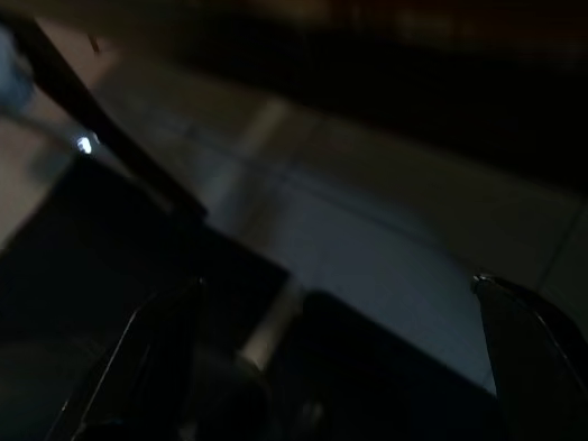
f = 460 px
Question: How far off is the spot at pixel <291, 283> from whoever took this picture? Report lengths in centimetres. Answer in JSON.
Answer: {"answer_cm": 89.0}

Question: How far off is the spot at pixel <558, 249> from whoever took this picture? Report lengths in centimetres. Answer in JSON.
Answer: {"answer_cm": 75.3}

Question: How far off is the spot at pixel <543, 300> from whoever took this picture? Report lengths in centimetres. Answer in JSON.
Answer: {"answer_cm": 9.2}

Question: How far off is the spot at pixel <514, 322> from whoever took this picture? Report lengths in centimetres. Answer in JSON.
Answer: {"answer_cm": 9.1}

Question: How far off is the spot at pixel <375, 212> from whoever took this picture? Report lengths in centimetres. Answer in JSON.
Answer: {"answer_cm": 89.5}

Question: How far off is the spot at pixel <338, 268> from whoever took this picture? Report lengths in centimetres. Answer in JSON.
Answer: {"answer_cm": 86.9}

